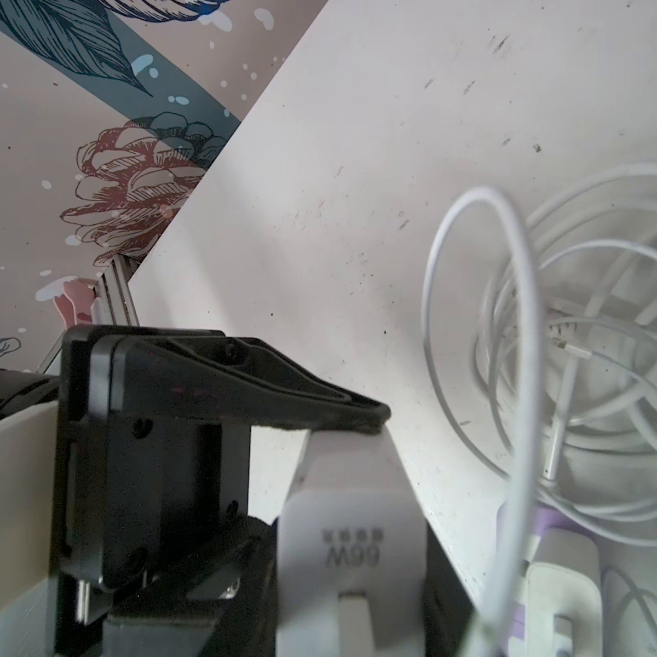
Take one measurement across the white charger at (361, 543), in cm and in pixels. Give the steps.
True size: about 2.8 cm
Endpoints: (277, 542), (426, 544)
Size in pixels = sqrt((426 - 277)^2 + (544 - 542)^2) = 149 px
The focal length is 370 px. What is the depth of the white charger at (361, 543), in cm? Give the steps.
Depth = focal length * true size / size in pixels = 370 * 2.8 / 149 = 7.0 cm
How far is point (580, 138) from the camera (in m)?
0.254
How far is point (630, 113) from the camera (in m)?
0.241
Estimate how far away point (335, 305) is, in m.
0.338
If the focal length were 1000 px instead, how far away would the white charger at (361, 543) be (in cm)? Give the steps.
Depth = focal length * true size / size in pixels = 1000 * 2.8 / 149 = 18.8 cm
